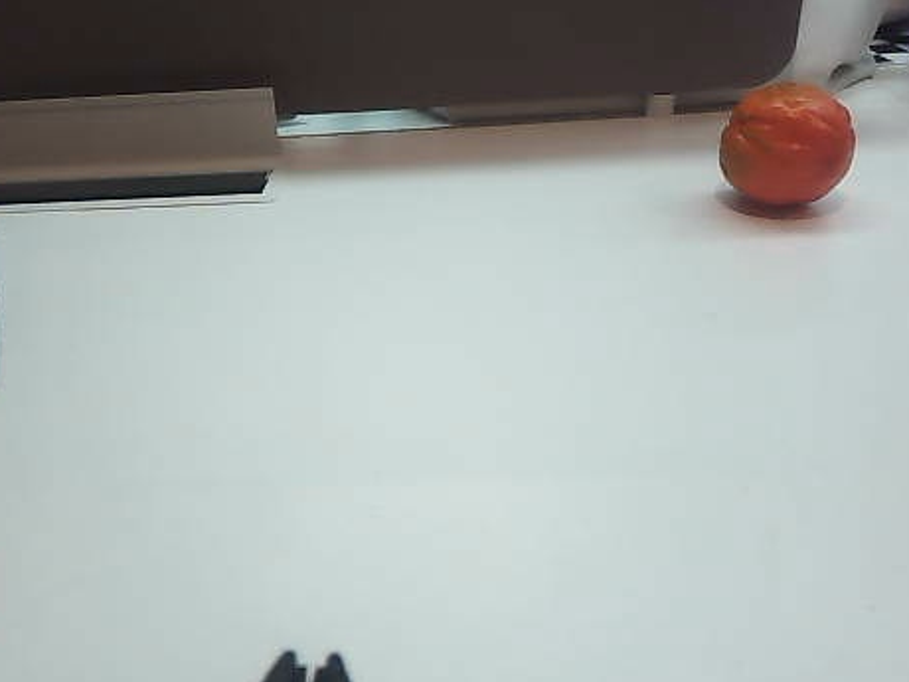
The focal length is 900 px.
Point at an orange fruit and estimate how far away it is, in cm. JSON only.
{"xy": [787, 147], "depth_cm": 53.1}
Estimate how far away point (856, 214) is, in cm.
56.0
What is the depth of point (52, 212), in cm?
66.5
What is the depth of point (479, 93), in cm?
74.7
